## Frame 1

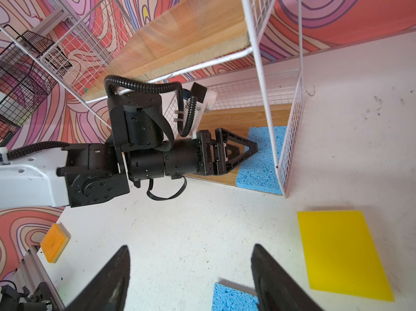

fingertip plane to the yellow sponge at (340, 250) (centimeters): 7.2
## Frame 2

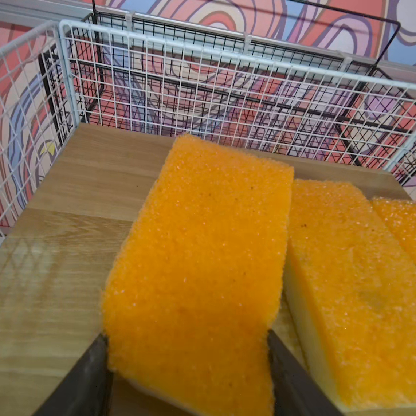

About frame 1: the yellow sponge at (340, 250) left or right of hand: right
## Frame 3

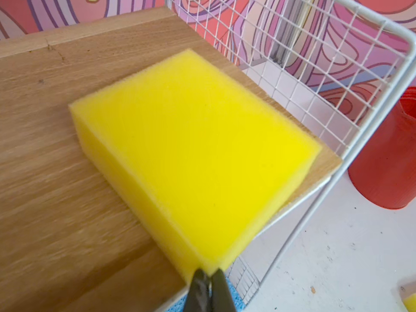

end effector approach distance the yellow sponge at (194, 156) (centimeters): 3.4
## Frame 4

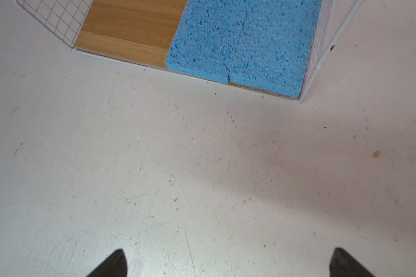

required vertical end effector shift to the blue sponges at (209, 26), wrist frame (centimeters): up 8.4
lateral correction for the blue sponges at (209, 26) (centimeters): left 1.4
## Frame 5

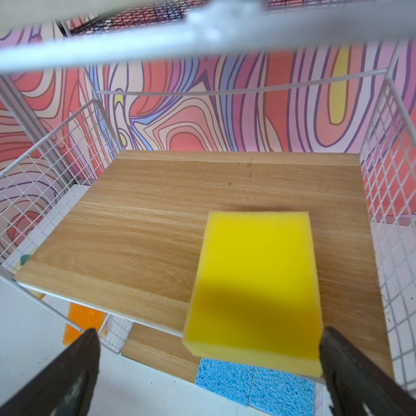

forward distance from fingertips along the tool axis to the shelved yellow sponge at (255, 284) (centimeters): 3.9
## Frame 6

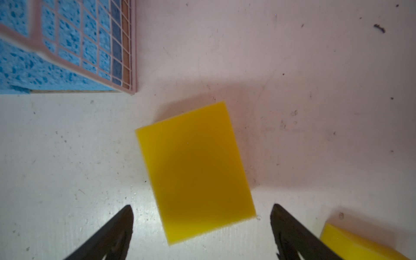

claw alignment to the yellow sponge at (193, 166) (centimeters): left 0.3 and up 1.4
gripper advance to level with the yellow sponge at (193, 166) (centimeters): 2.6
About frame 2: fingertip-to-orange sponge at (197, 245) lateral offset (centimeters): right 0.6
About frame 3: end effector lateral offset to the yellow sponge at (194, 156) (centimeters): left 0.4
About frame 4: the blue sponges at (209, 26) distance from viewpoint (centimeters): 24.6
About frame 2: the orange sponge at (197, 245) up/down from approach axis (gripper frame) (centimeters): up 2.9
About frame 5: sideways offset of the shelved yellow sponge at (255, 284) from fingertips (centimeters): right 3.0
